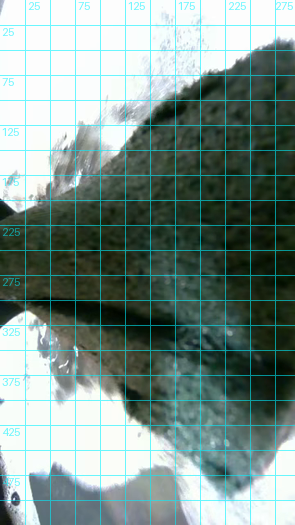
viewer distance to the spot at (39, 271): 2.4in
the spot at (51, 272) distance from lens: 2.4in
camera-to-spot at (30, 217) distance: 2.5in
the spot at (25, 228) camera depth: 2.4in
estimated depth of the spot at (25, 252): 2.4in
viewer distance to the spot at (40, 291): 2.6in
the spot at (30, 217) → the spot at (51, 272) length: 0.6in
